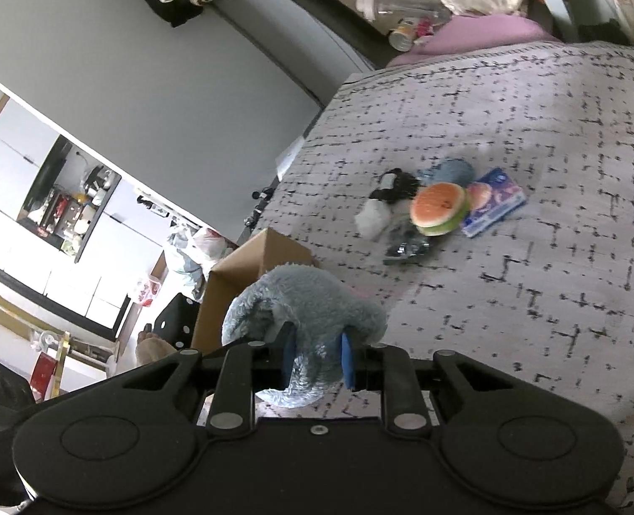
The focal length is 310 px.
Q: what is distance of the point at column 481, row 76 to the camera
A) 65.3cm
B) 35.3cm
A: B)
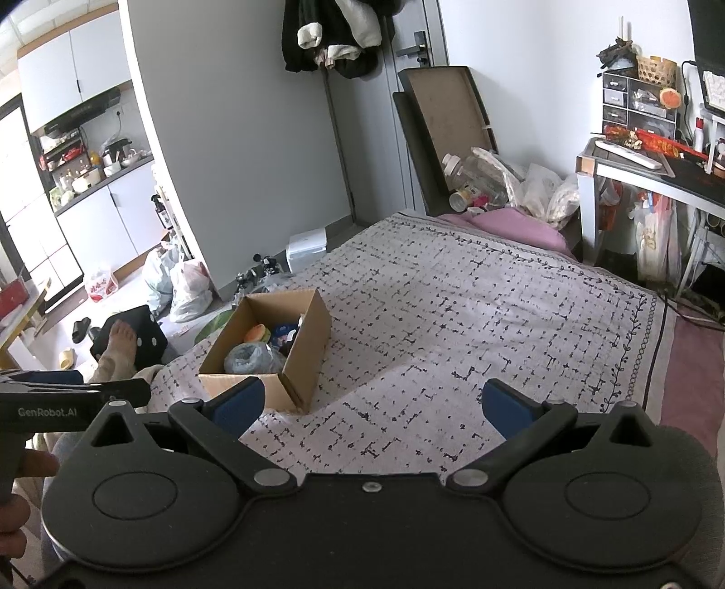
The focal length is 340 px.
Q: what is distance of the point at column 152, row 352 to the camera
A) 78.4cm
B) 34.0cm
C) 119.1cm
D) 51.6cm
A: C)
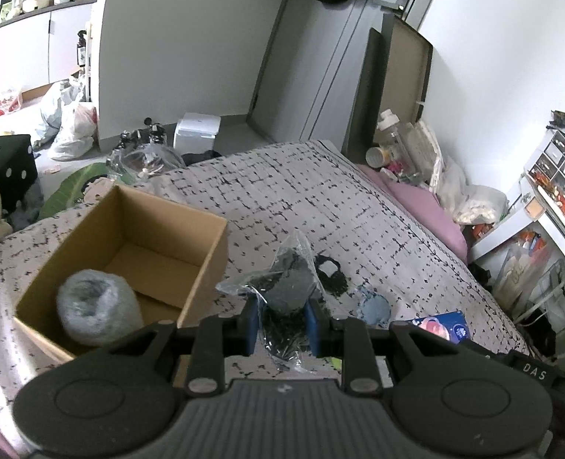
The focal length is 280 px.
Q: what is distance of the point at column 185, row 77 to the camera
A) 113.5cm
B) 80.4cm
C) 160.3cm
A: A)
